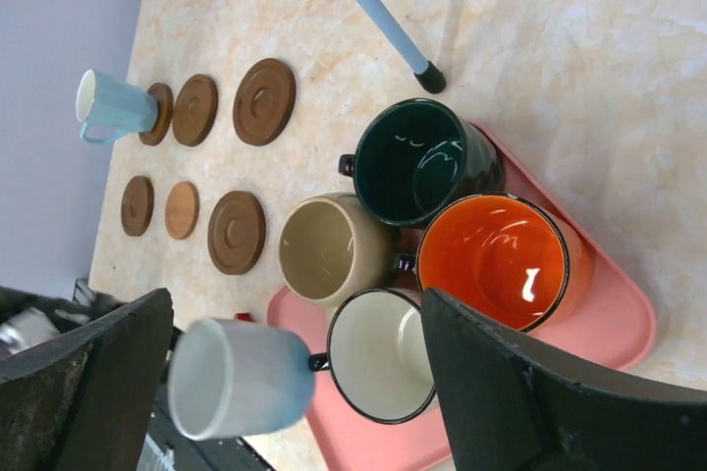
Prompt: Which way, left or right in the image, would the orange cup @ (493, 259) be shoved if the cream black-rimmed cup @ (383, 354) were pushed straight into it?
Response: Right

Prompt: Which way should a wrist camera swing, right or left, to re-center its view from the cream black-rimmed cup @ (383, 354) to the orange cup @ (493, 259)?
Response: Right

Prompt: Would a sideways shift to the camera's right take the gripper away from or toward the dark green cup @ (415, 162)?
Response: Toward

